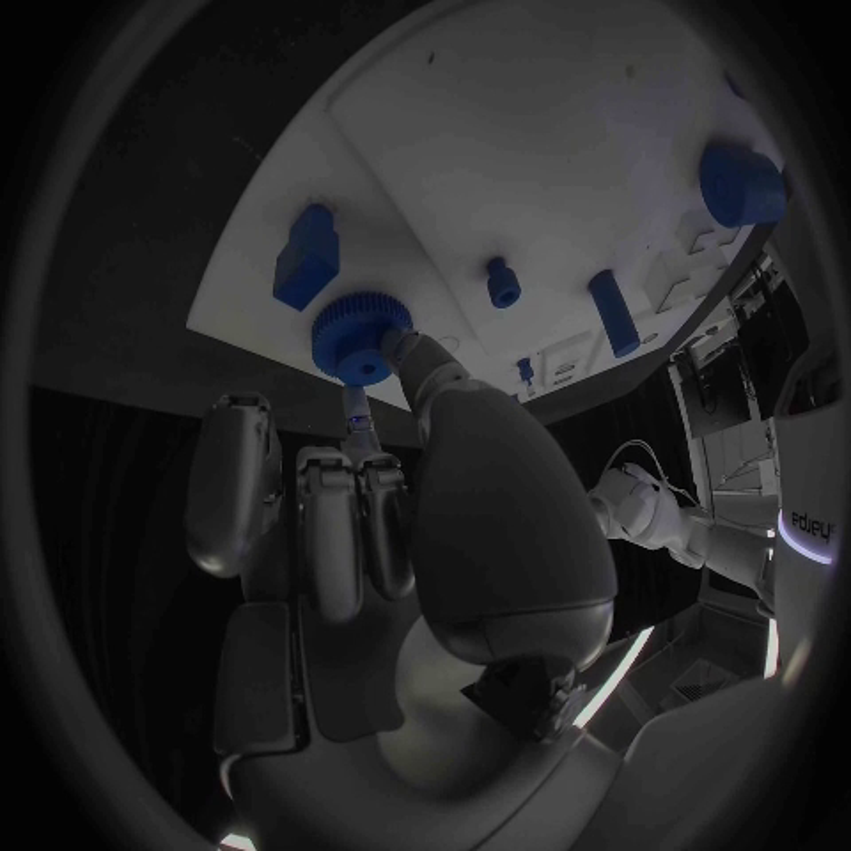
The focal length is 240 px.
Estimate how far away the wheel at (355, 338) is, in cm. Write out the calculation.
Physical size: about 4.6 cm
Endpoints: (337, 378), (377, 293)
Size in pixels = sqrt((377 - 337)^2 + (378 - 293)^2) = 94 px
Depth = focal length * physical size / size in pixels = 240 * 4.6 / 94 = 11.7 cm
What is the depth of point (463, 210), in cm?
6.7
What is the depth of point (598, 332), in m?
0.192
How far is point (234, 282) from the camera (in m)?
0.079
